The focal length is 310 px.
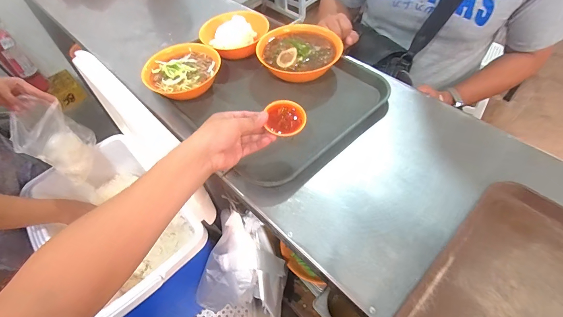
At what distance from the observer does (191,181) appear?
407 millimetres

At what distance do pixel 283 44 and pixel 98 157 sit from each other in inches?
21.95

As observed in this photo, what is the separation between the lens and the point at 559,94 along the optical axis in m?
1.802

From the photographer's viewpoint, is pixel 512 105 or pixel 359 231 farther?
pixel 512 105

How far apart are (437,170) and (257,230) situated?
0.349 meters

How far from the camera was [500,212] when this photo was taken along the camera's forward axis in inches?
17.10

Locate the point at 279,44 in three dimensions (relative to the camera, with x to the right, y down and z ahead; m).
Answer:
(-0.005, -0.238, 0.644)

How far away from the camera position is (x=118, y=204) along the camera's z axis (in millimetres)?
347

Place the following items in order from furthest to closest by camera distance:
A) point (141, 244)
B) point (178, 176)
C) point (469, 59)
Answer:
point (469, 59) > point (178, 176) > point (141, 244)

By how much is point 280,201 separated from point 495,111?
213.3cm

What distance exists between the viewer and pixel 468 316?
370mm

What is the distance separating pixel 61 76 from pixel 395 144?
7.810ft

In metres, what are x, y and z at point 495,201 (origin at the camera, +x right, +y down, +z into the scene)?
(0.306, 0.061, 0.440)

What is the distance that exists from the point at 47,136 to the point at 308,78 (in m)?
0.599

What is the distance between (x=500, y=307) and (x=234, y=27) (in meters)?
0.677

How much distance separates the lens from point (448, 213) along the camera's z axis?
449 mm

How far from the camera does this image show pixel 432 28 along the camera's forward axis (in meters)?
0.704

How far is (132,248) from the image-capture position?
0.339 metres

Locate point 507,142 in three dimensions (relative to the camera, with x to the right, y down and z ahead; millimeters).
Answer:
(382, -27, 520)

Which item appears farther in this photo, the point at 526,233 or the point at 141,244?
the point at 526,233

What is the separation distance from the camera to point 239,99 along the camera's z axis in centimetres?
64.5

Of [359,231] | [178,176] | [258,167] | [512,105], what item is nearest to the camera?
[178,176]
